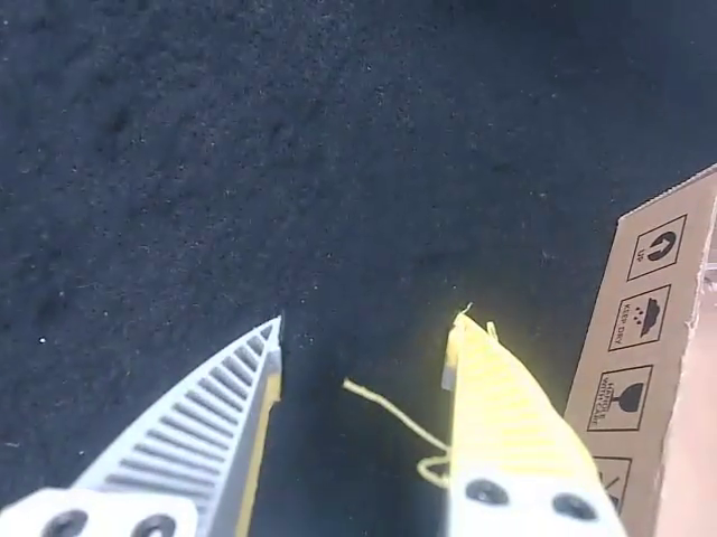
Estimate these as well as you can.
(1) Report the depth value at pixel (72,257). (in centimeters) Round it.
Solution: I'd say 17 centimeters.
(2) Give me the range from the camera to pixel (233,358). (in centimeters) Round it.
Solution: Somewhere near 11 centimeters.
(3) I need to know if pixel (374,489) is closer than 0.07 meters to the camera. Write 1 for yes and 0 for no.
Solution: 0
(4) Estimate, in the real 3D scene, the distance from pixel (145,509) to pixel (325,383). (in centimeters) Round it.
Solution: Best guess: 11 centimeters.
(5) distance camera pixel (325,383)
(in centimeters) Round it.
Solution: It's 17 centimeters away.
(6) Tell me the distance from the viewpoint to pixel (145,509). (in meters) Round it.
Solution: 0.07 meters.
